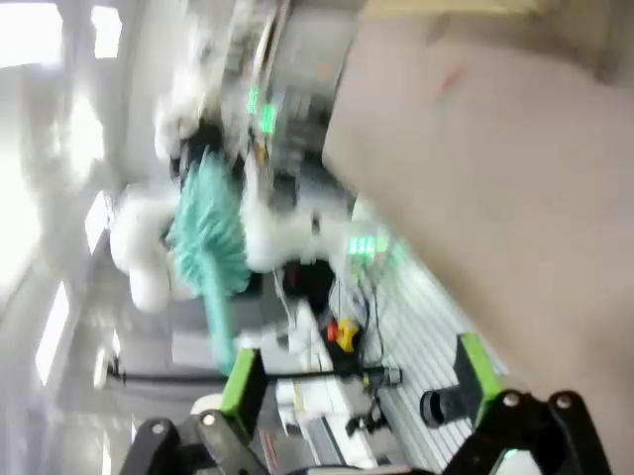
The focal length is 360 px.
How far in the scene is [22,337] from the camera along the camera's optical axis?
2100 millimetres

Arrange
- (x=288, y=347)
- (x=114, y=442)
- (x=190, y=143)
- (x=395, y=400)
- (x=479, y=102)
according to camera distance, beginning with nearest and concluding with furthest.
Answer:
1. (x=479, y=102)
2. (x=190, y=143)
3. (x=395, y=400)
4. (x=288, y=347)
5. (x=114, y=442)

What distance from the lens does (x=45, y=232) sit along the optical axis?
2.52 metres

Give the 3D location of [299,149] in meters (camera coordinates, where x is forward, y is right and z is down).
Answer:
(2.331, -0.066, -0.644)

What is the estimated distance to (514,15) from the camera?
1.277 feet

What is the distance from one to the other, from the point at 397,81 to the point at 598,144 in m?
0.48

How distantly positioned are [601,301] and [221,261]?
0.45 metres

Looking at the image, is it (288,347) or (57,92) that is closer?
(288,347)

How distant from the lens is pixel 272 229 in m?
0.87

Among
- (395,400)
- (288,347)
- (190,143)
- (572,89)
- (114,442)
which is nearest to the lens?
(572,89)

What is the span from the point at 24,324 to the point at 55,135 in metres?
1.61

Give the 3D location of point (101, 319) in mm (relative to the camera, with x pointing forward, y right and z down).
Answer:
(3522, -2326, 807)

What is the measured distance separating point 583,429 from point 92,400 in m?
3.53

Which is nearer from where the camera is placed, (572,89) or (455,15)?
(572,89)

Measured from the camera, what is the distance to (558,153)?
353mm

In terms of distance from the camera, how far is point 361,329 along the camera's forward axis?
1.04 meters

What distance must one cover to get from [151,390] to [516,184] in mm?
3420

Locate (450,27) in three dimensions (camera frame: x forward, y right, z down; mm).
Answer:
(530, 252, -395)

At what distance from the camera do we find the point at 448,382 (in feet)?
2.27

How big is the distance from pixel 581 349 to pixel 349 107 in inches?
31.51

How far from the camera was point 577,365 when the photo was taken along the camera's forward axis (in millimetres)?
310

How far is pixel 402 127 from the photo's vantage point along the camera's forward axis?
678 mm

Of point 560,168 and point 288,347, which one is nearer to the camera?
point 560,168
